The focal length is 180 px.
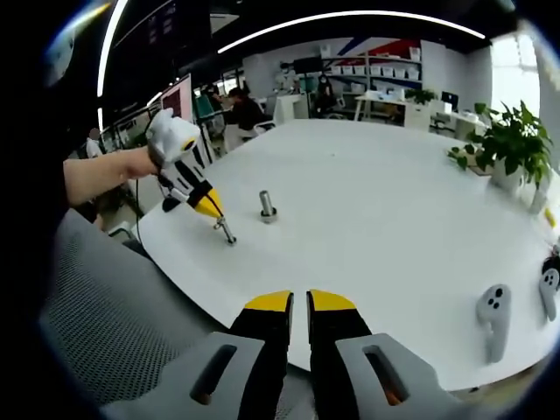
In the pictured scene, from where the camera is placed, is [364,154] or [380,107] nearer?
[364,154]

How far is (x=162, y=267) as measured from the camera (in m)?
0.312

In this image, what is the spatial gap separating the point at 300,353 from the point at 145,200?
7.275 feet

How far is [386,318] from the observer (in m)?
0.198

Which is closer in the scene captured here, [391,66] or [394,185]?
[394,185]

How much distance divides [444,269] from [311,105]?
446.5cm

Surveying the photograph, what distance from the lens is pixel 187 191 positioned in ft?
0.874

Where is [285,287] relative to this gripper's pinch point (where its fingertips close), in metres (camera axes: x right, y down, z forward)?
(-0.025, 0.065, 0.137)

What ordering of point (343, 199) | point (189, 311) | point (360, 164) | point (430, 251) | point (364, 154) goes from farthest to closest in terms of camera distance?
point (364, 154) > point (360, 164) > point (343, 199) > point (430, 251) > point (189, 311)

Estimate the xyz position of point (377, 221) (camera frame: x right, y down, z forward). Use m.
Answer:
(0.168, 0.026, 0.347)

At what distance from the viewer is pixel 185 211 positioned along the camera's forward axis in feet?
1.545

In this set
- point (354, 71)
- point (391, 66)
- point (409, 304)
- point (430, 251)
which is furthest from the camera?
point (354, 71)

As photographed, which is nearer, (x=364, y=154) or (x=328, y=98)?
(x=364, y=154)

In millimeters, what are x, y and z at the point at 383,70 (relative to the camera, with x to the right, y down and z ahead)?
(2470, -3848, 3603)

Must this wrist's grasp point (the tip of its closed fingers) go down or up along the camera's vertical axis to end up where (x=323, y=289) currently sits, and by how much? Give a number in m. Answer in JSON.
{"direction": "down", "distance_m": 0.064}

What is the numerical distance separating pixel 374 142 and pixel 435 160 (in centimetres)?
27.5

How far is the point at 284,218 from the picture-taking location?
39.2cm

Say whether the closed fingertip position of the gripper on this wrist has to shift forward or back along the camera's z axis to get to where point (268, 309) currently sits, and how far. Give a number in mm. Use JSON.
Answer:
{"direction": "back", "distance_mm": 43}

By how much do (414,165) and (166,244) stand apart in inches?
30.14

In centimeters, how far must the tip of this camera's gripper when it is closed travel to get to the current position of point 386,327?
16.4

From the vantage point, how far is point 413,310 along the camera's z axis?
0.195m

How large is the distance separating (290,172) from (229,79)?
621.1 centimetres

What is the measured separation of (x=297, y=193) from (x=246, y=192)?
0.479 ft

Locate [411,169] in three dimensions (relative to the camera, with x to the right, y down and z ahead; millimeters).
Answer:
(374, -127, 497)

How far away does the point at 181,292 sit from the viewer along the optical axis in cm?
27.1

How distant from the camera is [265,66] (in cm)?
446.0

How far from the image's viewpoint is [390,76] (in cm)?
361.0
